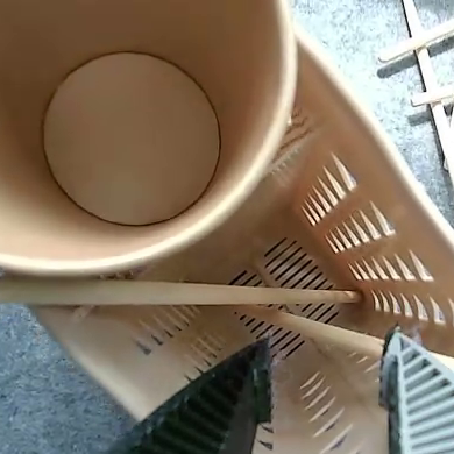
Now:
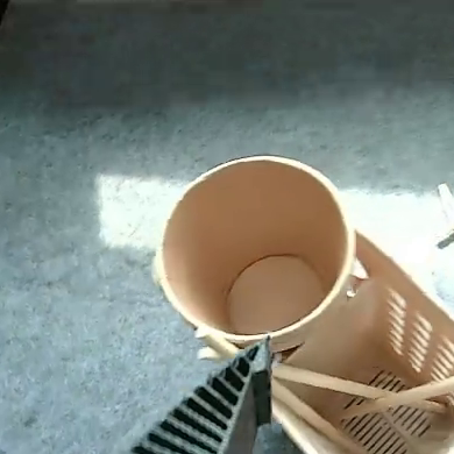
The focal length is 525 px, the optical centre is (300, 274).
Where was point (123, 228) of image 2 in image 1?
out of view
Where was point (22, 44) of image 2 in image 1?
out of view
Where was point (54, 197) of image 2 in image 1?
out of view
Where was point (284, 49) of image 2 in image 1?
out of view
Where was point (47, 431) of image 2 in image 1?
out of view
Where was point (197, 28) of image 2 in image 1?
out of view
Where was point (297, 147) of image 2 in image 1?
out of view
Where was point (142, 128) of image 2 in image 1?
out of view
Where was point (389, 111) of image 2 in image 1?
out of view
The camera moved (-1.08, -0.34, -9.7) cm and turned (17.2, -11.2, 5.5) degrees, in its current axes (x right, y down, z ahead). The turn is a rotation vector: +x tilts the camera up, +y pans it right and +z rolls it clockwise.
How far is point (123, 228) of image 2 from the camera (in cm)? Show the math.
Match in image 1: out of view, so can't triangulate
Depth by eye ≈ 42.5 cm
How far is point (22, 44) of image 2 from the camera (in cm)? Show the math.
Match in image 1: out of view, so can't triangulate
Depth by eye ≈ 52.6 cm
